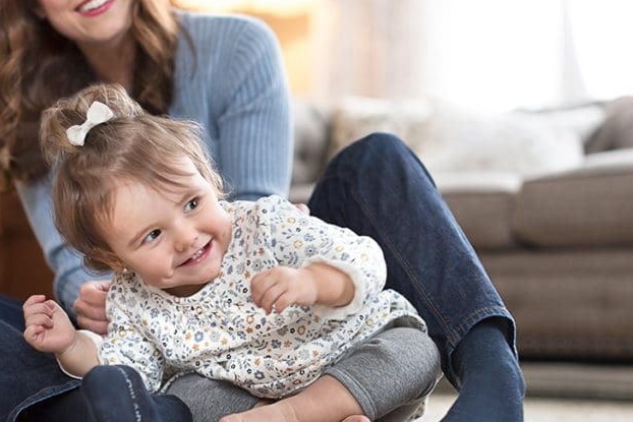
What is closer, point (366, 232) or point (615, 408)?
point (366, 232)

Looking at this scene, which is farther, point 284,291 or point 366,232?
point 366,232

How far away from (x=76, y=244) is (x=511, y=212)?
123 cm

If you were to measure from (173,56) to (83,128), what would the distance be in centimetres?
38

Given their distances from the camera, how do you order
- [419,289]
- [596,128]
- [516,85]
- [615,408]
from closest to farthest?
[419,289], [615,408], [596,128], [516,85]

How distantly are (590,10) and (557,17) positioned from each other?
16 centimetres

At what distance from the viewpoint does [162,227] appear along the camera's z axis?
1.06 metres

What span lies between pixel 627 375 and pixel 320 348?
115 centimetres

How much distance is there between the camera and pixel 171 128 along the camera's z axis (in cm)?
115

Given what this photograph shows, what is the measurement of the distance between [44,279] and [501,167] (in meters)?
1.34

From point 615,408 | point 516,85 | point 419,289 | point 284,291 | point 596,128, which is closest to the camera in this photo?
point 284,291

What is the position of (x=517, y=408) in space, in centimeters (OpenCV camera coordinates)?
(18, 18, 97)

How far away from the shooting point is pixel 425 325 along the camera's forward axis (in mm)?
1114

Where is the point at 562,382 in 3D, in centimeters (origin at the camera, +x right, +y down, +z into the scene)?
(48, 34, 210)

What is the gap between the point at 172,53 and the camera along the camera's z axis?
1.47 meters

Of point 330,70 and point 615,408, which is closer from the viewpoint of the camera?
point 615,408

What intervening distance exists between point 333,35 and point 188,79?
2.80 metres

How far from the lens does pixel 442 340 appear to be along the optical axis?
1112 mm

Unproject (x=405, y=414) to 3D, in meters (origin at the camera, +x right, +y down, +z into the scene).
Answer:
(0.09, 0.21, 1.11)

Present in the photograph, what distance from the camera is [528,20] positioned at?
152 inches

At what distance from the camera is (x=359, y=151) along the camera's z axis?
119cm

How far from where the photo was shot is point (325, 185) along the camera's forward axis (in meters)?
1.22

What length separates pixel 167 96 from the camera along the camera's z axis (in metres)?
1.44
